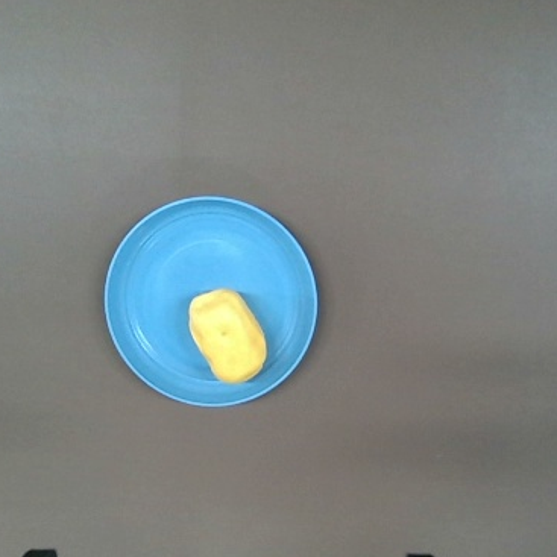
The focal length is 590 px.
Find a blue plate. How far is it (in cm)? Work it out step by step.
Location: (199, 245)
Opposite edges: (105, 302), (316, 302)
Span in the image = 316 - 105 = 211 px
Real span ≈ 19.8 cm
Depth = focal length · real span / span in the image = 590 · 19.8 / 211 = 55.4 cm
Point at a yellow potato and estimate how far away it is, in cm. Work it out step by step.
Location: (226, 331)
Opposite edges: (204, 293), (252, 376)
Span in the image = √((252 - 204)² + (376 - 293)²) = 96 px
Real span ≈ 8.7 cm
Depth = focal length · real span / span in the image = 590 · 8.7 / 96 = 53.5 cm
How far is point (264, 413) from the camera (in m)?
0.595
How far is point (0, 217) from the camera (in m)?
0.553
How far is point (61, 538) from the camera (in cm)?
63.0
